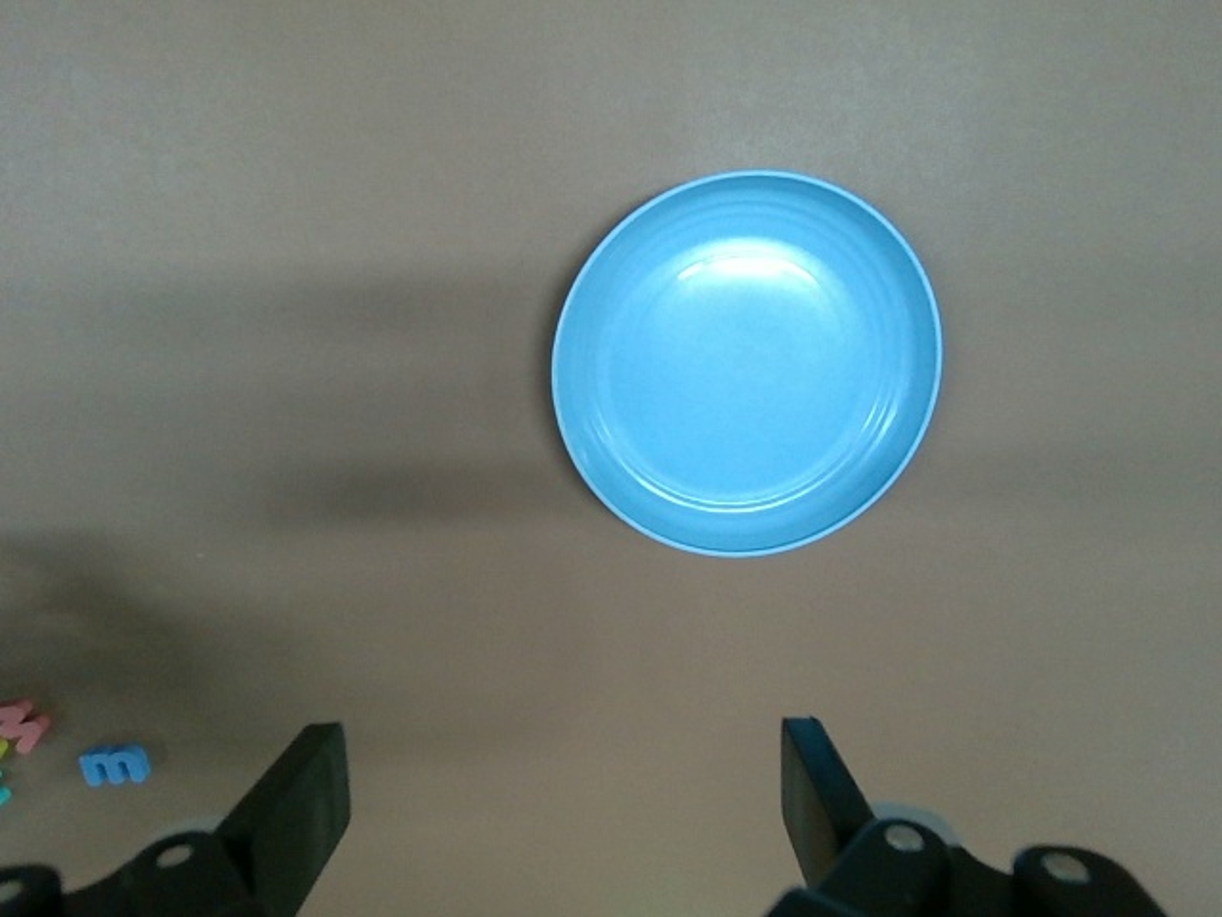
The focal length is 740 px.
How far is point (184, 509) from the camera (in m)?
0.415
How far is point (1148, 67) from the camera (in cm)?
35.4
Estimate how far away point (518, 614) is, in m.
0.439
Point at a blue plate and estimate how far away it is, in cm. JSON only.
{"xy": [749, 352], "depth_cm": 38.7}
